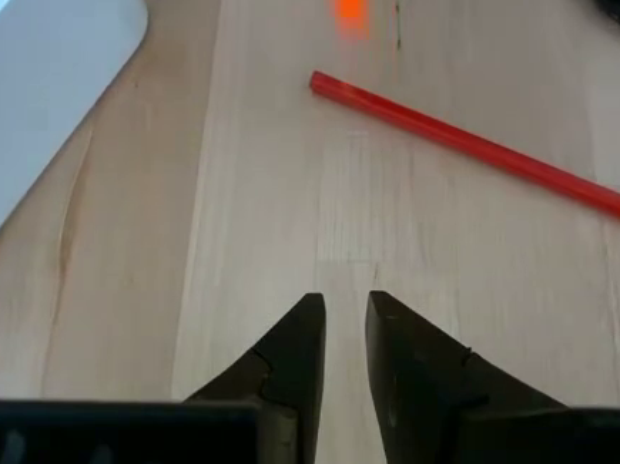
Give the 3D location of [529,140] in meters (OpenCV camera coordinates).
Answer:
(0.077, -0.032, 0.162)

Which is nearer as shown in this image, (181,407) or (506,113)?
(181,407)

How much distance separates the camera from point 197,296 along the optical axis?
162 millimetres

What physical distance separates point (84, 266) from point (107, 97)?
7.1 centimetres

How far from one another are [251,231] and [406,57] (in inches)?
3.50

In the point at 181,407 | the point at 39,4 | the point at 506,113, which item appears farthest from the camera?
the point at 506,113

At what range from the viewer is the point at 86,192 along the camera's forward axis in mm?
179

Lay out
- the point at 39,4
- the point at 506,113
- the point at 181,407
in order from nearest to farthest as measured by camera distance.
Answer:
1. the point at 181,407
2. the point at 39,4
3. the point at 506,113

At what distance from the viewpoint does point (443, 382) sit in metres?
0.064

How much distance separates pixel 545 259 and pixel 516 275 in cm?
1.1

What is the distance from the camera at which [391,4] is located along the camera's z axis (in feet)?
0.603

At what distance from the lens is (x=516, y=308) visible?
148mm

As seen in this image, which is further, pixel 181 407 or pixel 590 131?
pixel 590 131

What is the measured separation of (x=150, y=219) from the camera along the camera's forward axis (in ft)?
0.565

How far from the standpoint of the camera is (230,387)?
6.2 cm

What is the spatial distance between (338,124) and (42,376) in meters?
0.140

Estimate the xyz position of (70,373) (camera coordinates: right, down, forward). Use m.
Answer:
(-0.084, 0.050, 0.160)

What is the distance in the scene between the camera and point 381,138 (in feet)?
0.555

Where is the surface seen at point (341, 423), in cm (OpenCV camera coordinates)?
(1.0, 6.0, 14.5)

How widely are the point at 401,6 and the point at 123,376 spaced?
174 mm

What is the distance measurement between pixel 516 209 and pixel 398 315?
88 millimetres

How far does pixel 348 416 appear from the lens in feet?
0.478

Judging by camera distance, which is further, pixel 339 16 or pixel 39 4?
pixel 339 16
